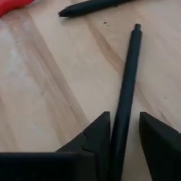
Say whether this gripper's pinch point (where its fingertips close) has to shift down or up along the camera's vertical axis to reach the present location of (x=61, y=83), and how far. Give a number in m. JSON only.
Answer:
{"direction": "up", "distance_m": 0.024}

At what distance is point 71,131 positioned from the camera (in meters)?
0.112

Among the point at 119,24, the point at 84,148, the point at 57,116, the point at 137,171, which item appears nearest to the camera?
the point at 84,148

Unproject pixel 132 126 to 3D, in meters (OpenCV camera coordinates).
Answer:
(0.027, 0.023, 0.104)

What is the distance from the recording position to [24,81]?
132 mm

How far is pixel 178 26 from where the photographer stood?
0.422ft

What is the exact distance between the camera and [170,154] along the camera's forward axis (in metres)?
0.060

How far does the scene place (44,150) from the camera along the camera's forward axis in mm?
110

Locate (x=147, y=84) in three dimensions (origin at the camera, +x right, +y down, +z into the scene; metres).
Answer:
(0.042, -0.004, 0.115)

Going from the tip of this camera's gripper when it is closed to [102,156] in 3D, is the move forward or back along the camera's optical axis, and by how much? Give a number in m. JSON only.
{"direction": "back", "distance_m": 0.036}

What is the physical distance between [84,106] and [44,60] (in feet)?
0.170

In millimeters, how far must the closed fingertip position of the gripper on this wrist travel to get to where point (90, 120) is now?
22

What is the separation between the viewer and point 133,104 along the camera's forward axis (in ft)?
0.366

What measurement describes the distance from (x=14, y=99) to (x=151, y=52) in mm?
111

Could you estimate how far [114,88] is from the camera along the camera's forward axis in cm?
11.9

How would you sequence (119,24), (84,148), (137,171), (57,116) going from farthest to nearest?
(119,24) > (57,116) > (137,171) > (84,148)

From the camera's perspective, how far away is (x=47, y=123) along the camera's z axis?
11.7 cm

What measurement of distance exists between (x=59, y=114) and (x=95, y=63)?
0.047 m

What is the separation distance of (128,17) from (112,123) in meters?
0.095

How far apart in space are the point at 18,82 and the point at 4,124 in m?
0.032

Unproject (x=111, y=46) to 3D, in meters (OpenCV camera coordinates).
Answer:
(0.018, -0.036, 0.132)

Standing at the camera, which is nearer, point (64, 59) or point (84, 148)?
point (84, 148)

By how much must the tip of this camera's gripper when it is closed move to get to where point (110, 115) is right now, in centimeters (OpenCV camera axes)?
(-0.8, -0.2, 0.4)

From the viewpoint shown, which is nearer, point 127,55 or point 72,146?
point 72,146

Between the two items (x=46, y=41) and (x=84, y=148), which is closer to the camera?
(x=84, y=148)

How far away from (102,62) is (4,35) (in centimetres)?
9.3

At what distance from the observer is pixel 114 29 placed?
0.452 feet
